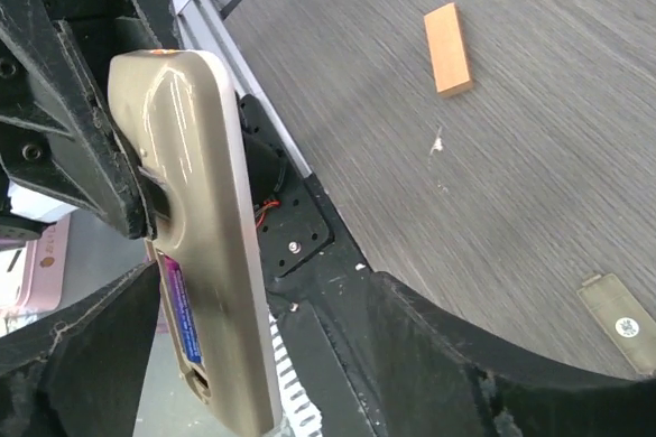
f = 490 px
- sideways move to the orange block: 6 in to the right
